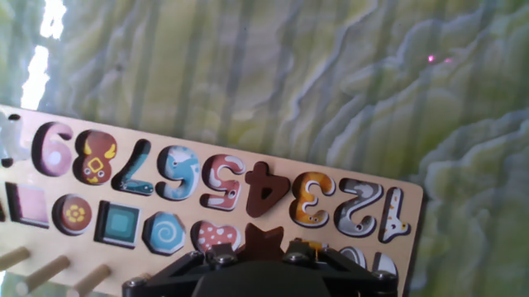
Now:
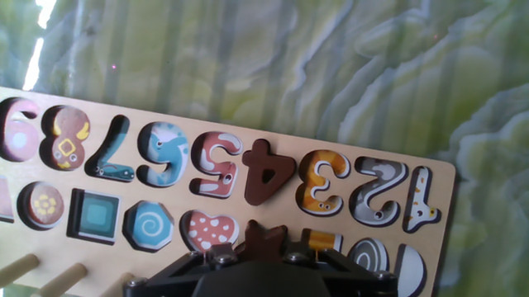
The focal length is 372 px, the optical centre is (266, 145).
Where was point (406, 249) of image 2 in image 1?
[381, 256]
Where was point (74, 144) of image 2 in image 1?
[102, 162]
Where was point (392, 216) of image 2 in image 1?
[370, 228]
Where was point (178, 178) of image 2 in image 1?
[190, 193]
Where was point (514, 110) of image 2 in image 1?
[473, 141]
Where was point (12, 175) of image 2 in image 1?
[49, 188]
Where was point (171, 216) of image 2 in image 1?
[183, 225]
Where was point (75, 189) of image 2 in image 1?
[102, 201]
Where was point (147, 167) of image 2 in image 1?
[164, 183]
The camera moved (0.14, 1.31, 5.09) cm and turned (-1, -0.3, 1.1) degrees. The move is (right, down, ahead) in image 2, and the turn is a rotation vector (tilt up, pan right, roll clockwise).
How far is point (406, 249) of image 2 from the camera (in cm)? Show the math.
Match in image 1: (381, 256)
Lens distortion: small
With the camera's turn undone = (381, 256) rotated by (1, 0.3, -1.1) degrees = (385, 247)
Parallax in x = 385 − 406 = -21 px
Pixels from centre = 385 − 266 = 119 px
Depth = (focal length × move right − pixels from centre × move ahead) ÷ parallax = (372 × 0.14 − 119 × 5.09) ÷ (-21) = (52.08 − 605.71) ÷ (-21) = -553.63 ÷ (-21) = 26.4 cm
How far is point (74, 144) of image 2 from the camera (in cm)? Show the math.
Match in image 1: (102, 162)
Lens distortion: small
With the camera's turn undone = (102, 162) rotated by (1, 0.3, -1.1) degrees = (105, 159)
Parallax in x = 105 − 74 = 31 px
Pixels from centre = 105 − 266 = -161 px
Depth = (focal length × move right − pixels from centre × move ahead) ÷ parallax = (372 × 0.14 − (-161) × 5.09) ÷ 31 = (52.08 − (-819.49)) ÷ 31 = 871.57 ÷ 31 = 28.1 cm
